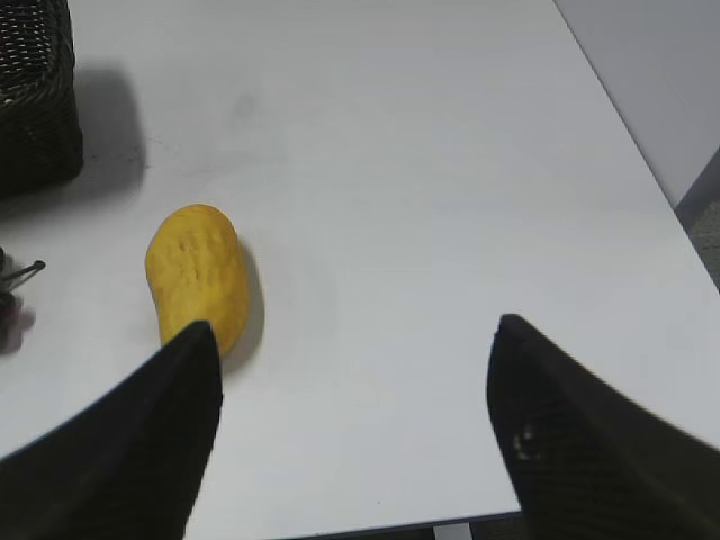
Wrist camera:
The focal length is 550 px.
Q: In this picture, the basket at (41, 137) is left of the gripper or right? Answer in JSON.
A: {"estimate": "left"}
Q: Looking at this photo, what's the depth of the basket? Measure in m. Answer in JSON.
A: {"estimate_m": 0.403}
